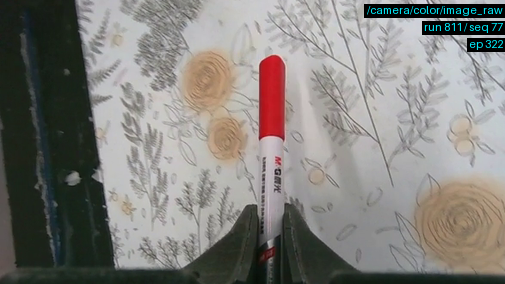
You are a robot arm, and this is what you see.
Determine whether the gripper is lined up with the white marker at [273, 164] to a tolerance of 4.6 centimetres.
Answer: yes
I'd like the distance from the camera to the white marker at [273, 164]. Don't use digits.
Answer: thirteen centimetres
